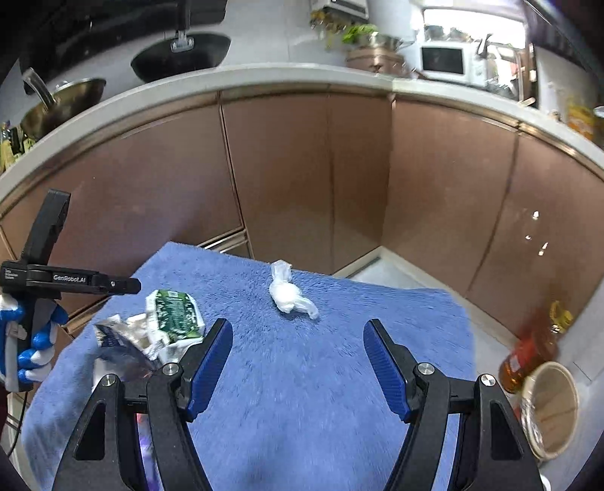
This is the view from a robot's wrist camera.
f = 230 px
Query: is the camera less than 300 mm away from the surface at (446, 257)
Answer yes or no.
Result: No
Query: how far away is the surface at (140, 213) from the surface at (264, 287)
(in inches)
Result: 12.1 in
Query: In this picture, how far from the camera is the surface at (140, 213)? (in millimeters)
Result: 386 mm
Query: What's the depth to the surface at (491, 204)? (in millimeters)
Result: 495 mm
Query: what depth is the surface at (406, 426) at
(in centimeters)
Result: 15.9 cm
